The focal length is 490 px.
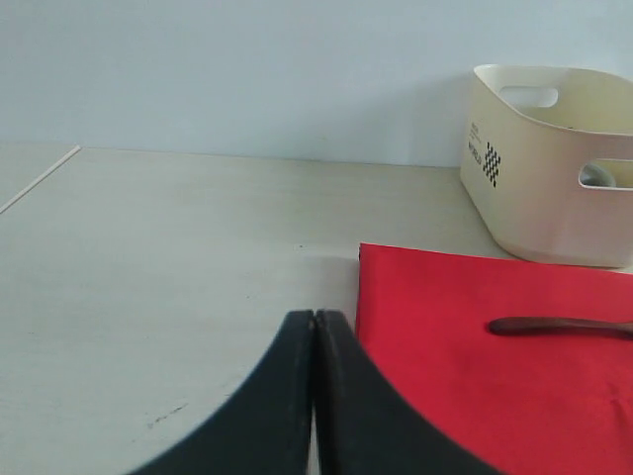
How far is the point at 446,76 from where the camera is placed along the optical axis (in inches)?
24.74

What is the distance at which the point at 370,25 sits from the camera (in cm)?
60.0

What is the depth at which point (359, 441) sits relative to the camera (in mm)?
65

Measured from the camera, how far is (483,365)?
0.362m

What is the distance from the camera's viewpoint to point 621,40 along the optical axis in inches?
23.37

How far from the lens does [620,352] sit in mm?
378

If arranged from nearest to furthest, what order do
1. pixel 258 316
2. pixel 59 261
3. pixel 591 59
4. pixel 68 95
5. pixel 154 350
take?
pixel 154 350 → pixel 258 316 → pixel 59 261 → pixel 591 59 → pixel 68 95

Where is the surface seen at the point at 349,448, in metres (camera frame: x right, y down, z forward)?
(0.005, 0.030, 0.063)

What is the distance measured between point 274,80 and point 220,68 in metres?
0.072

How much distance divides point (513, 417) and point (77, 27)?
64.3 centimetres

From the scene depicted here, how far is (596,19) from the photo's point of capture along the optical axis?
0.583 m

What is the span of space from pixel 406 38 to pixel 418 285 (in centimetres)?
33.3

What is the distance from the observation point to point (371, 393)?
3.14 inches

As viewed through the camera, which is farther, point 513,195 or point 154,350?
point 513,195

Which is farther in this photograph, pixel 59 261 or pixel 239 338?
pixel 59 261

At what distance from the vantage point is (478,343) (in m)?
0.379

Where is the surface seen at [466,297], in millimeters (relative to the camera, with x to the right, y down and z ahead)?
(131, 71, 421)

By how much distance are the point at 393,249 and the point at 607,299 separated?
18.9cm

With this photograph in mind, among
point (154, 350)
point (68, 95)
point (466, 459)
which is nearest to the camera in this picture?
point (466, 459)

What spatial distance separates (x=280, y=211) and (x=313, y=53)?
0.211 meters

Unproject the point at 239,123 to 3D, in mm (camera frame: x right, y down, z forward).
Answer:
(-104, -128, 679)

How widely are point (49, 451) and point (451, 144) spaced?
1.867ft

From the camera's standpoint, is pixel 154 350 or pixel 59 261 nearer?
pixel 154 350
